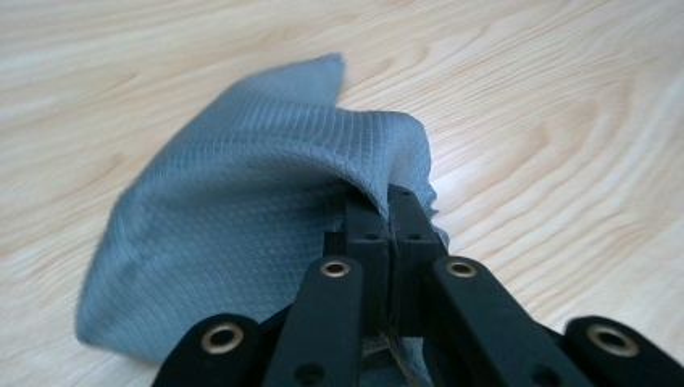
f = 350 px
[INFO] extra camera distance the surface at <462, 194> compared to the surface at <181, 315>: 0.062 metres.
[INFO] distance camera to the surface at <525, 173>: 0.196 metres.
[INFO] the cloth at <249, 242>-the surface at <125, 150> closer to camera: The cloth at <249, 242>.
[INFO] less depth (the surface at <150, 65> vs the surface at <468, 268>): The surface at <468, 268>.
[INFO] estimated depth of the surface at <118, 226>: 0.139 metres.
